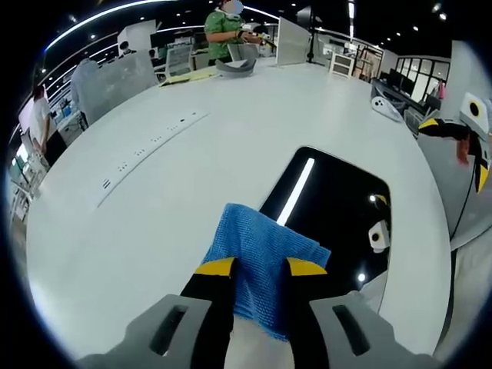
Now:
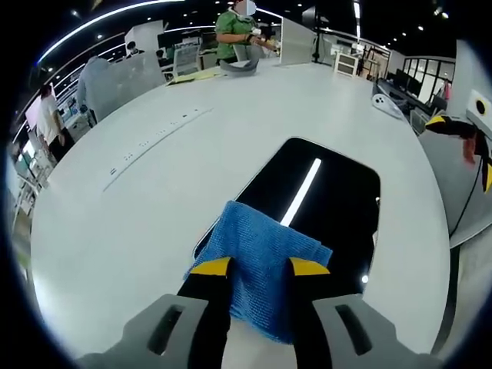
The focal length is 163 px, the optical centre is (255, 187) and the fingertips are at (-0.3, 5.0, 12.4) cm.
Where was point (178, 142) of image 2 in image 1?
[177, 151]
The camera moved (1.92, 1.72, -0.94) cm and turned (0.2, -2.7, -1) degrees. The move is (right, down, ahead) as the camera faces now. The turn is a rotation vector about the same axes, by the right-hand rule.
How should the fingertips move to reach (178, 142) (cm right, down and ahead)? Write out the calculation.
Same point in image 1: (177, 151)
Lens distortion: too large to triangulate
Estimated depth ≈ 25.7 cm
Right of the camera ≈ -13.5 cm
Down from the camera ≈ -8.0 cm
Offset = (right, down, depth) - fingertips = (-13.5, -8.0, 25.7) - (-0.3, 5.0, 12.4) = (-13.2, -13.0, 13.3) cm
Is that point where the fingertips would close? no
